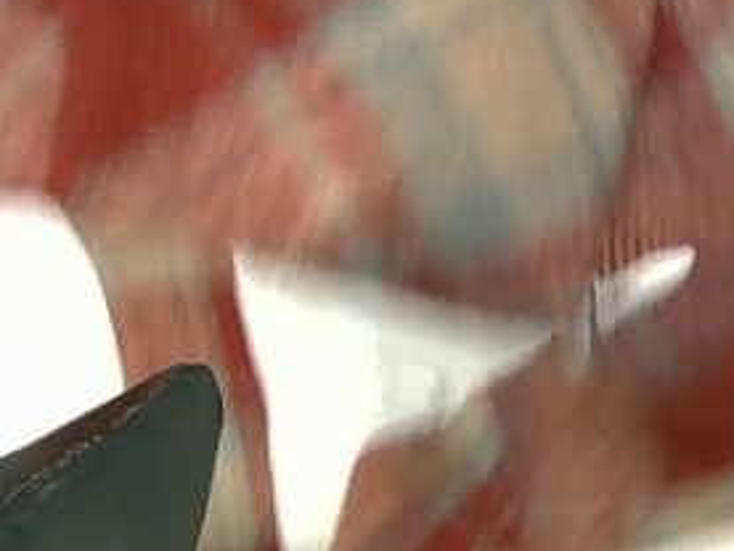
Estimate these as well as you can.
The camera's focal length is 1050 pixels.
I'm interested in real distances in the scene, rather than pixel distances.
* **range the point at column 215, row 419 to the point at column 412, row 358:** 0.189 metres.
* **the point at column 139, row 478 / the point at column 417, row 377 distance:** 0.221 metres.
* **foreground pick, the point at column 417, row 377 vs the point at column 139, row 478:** The point at column 139, row 478.
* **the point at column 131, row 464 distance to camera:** 0.121 metres.
